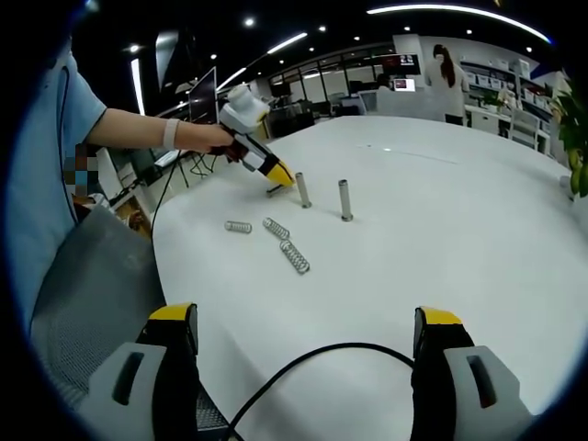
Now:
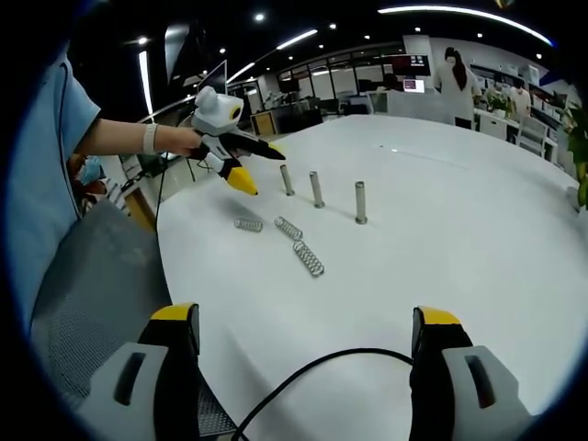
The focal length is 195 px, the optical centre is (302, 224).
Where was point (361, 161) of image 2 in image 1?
[350, 161]
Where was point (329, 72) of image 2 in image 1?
[320, 74]
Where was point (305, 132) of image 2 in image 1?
[296, 135]
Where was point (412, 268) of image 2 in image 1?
[400, 263]
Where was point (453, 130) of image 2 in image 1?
[444, 127]
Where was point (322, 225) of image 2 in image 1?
[311, 224]
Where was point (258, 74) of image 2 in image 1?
[250, 79]
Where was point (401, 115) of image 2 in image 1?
[393, 114]
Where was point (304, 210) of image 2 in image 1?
[292, 211]
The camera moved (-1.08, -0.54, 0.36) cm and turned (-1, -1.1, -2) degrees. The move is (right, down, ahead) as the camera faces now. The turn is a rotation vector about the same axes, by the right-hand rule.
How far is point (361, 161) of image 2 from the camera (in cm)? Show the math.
In image 1: (350, 161)
Lens distortion: small
With the camera's turn undone = (350, 161) rotated by (1, 1.1, 2) degrees = (357, 159)
Parallax in x = 357 − 361 = -4 px, too small to triangulate
Depth by eye ≈ 42.9 cm
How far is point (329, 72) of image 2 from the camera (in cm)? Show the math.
In image 1: (320, 74)
Lens distortion: too large to triangulate
Depth by eye ≈ 433.3 cm
